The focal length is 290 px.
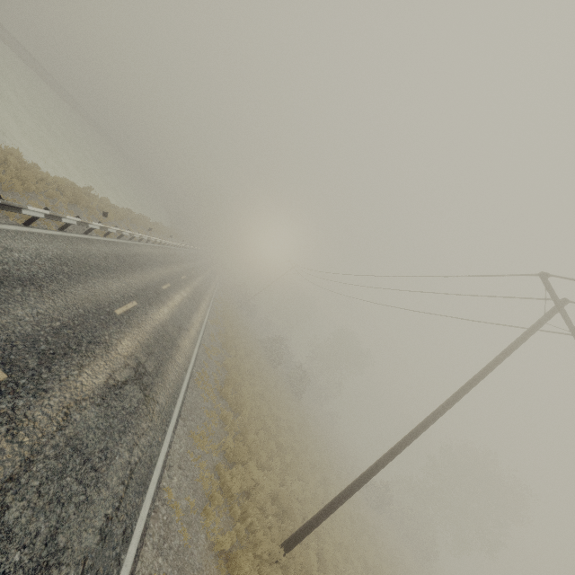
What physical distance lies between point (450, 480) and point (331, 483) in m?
24.4

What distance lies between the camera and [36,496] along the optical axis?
13.5 feet

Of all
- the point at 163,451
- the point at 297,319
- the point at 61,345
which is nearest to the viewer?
the point at 61,345

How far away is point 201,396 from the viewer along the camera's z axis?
1204 centimetres

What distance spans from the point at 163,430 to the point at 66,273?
226 inches

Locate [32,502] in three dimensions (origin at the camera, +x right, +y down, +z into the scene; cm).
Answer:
(-357, 302, 404)

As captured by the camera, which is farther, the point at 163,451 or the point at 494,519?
the point at 494,519

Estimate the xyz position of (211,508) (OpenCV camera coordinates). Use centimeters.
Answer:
(-193, 562, 729)

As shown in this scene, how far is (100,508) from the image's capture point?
484 centimetres

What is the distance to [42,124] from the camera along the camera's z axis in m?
23.7

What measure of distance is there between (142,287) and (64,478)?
10.5m

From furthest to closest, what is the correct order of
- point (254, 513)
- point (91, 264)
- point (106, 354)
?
1. point (91, 264)
2. point (254, 513)
3. point (106, 354)

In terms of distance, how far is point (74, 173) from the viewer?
70.6ft

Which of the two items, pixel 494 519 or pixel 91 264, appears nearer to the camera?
pixel 91 264

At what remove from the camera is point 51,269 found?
8500mm

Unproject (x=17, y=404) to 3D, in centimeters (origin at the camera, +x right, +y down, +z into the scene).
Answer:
(-449, 195, 478)

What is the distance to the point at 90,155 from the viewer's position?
109ft

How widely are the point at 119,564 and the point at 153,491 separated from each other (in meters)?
1.62

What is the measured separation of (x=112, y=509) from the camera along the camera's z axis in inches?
198

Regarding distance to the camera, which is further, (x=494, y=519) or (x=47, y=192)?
(x=494, y=519)
